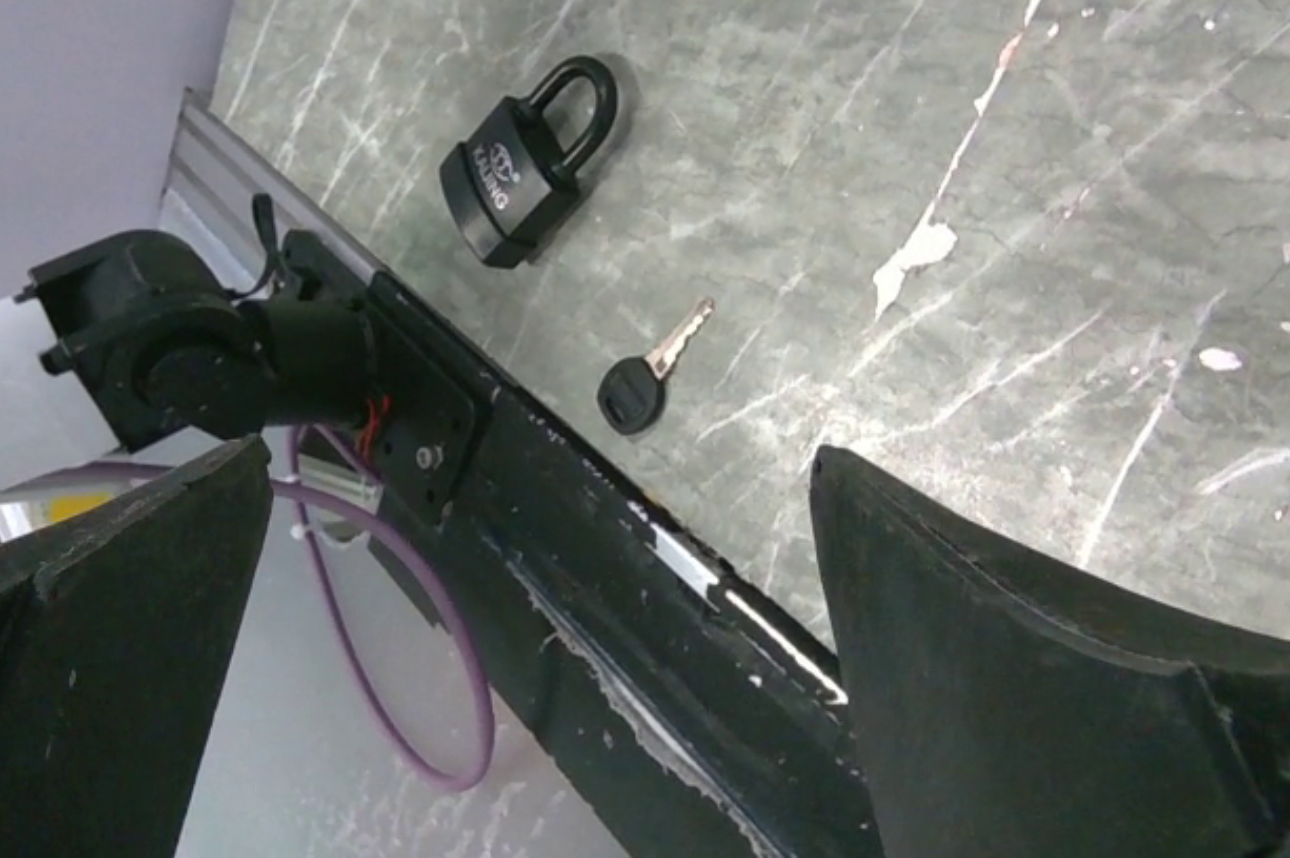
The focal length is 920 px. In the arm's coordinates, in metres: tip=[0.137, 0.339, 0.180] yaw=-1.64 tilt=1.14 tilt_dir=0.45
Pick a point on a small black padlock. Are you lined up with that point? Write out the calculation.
Small black padlock: pixel (508, 169)
Spot straight below the gripper: (976, 430)
Offset right in the image ~ -0.170 m
Offset up in the image ~ 0.099 m
Image right, in the arm's axes = (cos(yaw), sin(yaw)) = (cos(-1.64), sin(-1.64)) = (-0.069, -0.998)
Image up, in the arm's axes = (-sin(yaw), cos(yaw)) = (0.998, -0.069)
Move = offset right * image right + offset up * image up = -0.170 * (-0.069, -0.998) + 0.099 * (0.998, -0.069) = (0.111, 0.163) m
New position = tip + move = (0.137, 0.339) + (0.111, 0.163) = (0.248, 0.502) m
Distance to move = sqrt(0.111**2 + 0.163**2) = 0.197 m
Lined up (within 0.02 m)? 0.197 >= 0.02, so no
